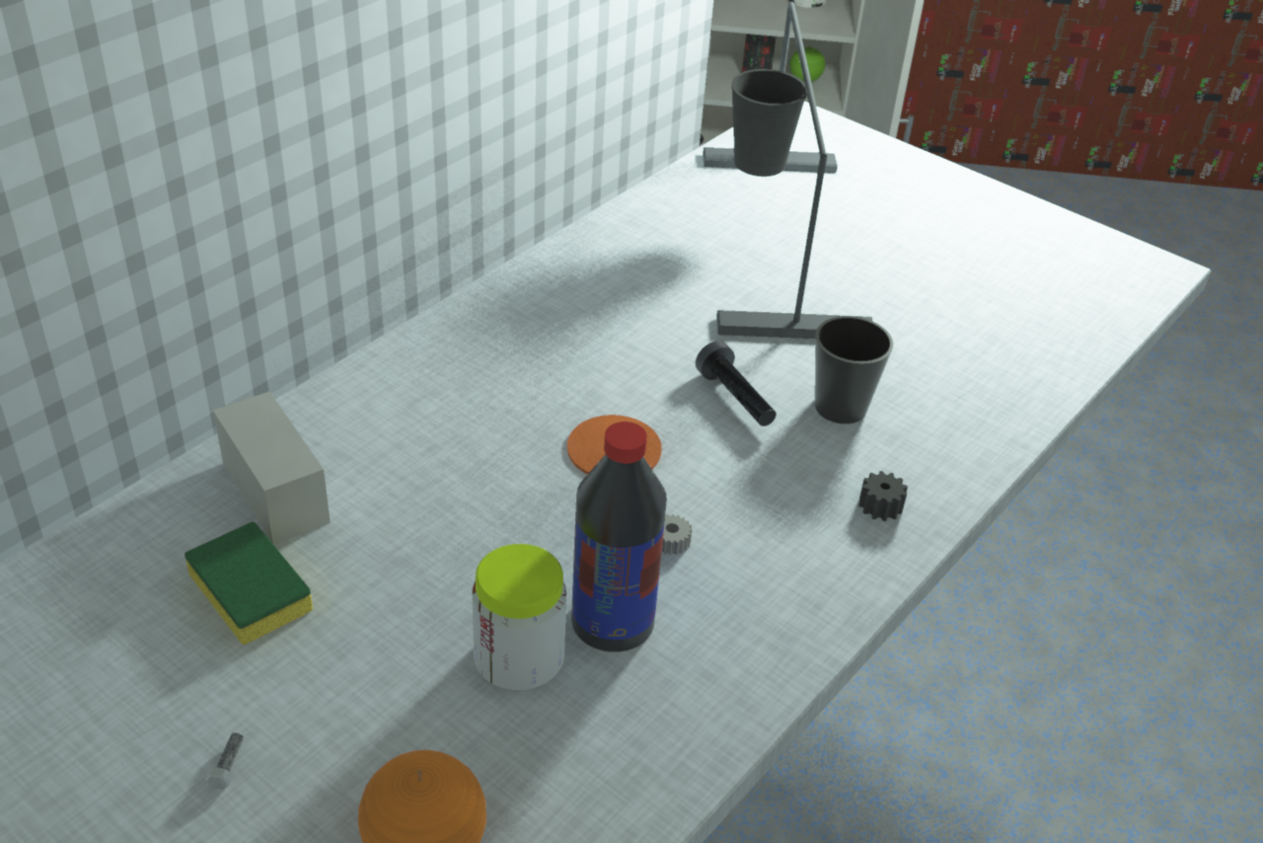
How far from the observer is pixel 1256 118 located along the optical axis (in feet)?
11.10

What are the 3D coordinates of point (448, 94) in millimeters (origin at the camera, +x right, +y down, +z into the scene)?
(-198, -354, 1490)

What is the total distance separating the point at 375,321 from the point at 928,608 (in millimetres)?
1213

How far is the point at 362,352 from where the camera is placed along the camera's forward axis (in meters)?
1.34

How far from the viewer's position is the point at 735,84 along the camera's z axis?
1422mm

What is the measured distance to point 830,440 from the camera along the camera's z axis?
128.1 cm

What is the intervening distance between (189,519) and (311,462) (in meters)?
0.12

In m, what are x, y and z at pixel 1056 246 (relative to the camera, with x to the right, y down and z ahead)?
(0.479, -0.198, 1.555)

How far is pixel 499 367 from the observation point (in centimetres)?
133.6

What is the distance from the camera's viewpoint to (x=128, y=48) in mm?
1153

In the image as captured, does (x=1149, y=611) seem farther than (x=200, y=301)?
Yes

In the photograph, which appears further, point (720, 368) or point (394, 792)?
point (720, 368)

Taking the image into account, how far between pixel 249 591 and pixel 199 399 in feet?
1.30

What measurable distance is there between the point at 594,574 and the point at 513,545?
64mm

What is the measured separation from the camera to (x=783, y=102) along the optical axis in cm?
145.2

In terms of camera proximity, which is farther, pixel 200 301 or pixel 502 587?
pixel 200 301

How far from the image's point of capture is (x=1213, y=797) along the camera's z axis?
210.8 cm
